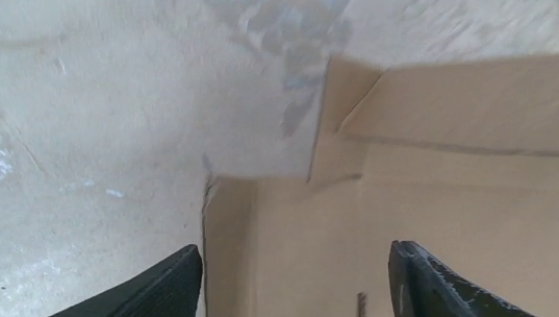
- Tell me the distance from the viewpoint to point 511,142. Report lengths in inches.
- The camera is 6.0 in from point 511,142.
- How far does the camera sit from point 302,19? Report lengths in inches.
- Approximately 11.8 in.
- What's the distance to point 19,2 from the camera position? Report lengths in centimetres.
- About 25.3 cm.
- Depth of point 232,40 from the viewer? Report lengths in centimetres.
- Its depth is about 28.5 cm.
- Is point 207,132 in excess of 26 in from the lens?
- No
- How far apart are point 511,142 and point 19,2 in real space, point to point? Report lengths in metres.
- That's roughly 0.253 m.
